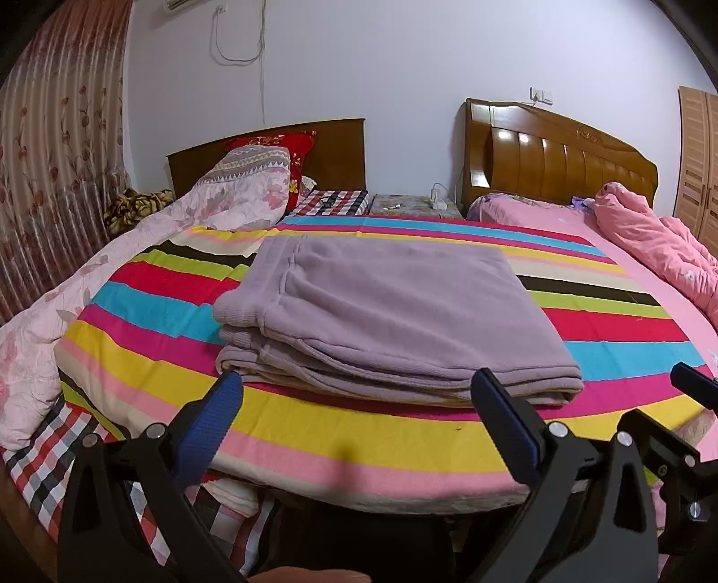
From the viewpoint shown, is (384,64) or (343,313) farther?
(384,64)

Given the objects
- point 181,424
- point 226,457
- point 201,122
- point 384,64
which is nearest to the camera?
point 181,424

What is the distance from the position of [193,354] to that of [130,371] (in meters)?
0.094

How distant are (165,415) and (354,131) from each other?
1663mm

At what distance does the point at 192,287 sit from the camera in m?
0.373

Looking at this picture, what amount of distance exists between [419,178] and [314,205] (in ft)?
2.256

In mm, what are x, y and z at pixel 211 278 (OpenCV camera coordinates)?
(-230, -27, 397)

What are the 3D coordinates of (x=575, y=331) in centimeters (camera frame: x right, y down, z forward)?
(27.2, 4.5, 26.5)

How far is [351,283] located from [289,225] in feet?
1.290

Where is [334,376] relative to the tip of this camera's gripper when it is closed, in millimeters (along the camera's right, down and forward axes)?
(-16, 24, 65)

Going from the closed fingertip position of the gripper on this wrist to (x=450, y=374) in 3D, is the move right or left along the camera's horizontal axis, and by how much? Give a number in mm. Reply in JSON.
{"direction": "right", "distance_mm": 65}

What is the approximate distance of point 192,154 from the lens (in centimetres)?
155.3

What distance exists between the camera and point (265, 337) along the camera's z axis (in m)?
0.215

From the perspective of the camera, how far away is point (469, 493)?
139mm

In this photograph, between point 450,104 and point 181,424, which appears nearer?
point 181,424

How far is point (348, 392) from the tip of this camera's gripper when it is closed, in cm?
7.2

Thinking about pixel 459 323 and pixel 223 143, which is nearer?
pixel 459 323

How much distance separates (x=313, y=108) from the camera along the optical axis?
55.16 inches

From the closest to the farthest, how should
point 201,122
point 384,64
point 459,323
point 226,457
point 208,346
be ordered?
point 226,457
point 459,323
point 208,346
point 384,64
point 201,122

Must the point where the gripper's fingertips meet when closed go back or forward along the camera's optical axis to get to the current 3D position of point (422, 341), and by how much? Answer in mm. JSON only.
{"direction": "forward", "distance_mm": 75}

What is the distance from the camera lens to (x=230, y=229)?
0.962 meters

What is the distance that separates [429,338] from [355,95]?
5.463ft

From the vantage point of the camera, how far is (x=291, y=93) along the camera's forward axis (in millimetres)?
1352

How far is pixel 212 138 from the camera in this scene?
152.3 cm

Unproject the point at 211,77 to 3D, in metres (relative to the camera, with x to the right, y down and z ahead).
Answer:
(-1.007, -1.507, 1.266)

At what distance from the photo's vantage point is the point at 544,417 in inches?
7.00

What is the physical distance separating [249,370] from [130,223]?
6.477 ft
